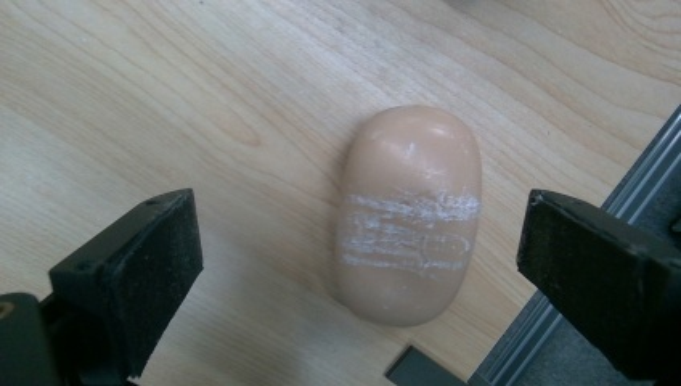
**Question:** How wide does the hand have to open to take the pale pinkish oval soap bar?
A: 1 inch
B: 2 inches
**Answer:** B

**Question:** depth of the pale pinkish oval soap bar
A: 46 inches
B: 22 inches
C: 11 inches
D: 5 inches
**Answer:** D

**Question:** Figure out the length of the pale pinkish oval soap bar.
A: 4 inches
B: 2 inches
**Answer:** A

